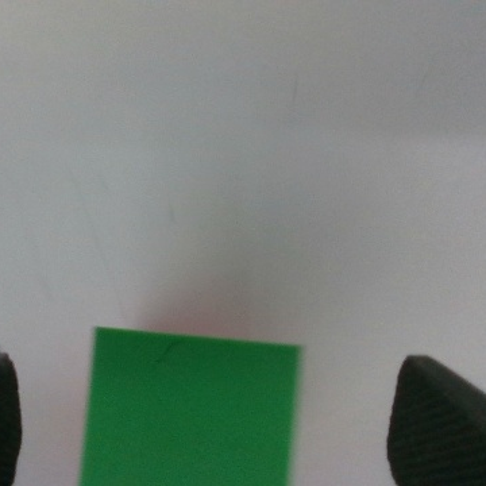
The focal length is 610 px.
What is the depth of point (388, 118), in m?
0.25
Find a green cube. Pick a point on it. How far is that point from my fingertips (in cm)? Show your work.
Where the fingertips would meet: pixel (197, 410), depth ≈ 11.9 cm
Green cube: pixel (191, 407), depth ≈ 12.9 cm
Ahead = object depth − fingertip depth = 12.9 − 11.9 = 1.0 cm
Right of the fingertips ≈ -0.1 cm
Down from the fingertips ≈ 0.2 cm
Total distance = √(ahead² + right² + down²) = √(1.0² + (-0.1)² + 0.2²) = 1.0 cm
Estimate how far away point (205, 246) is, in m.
0.24
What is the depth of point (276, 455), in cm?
13.0
